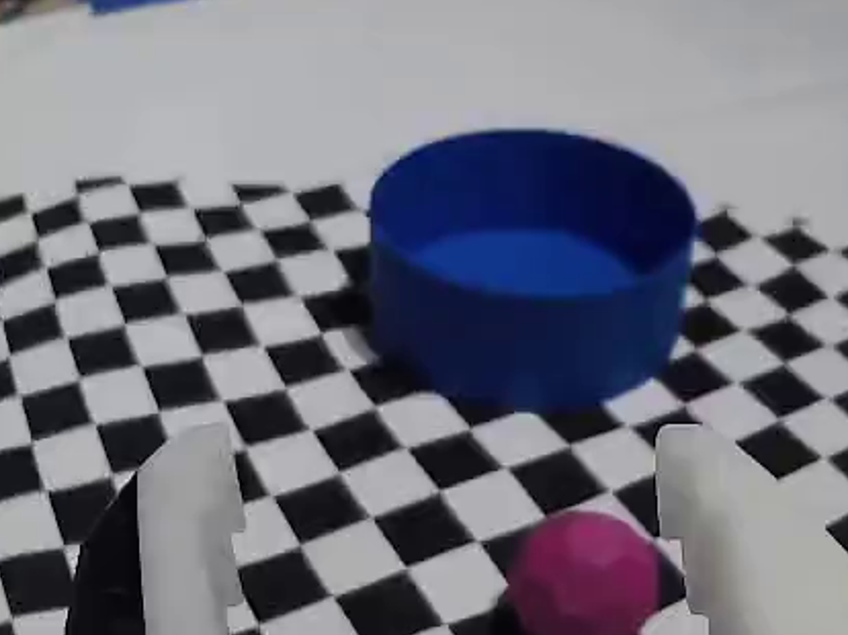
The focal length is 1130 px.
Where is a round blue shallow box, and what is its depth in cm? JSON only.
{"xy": [533, 248], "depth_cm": 39.3}
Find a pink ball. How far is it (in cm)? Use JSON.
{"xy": [584, 580], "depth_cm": 23.2}
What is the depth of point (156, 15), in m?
0.540
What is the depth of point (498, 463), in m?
0.300
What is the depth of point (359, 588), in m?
0.258
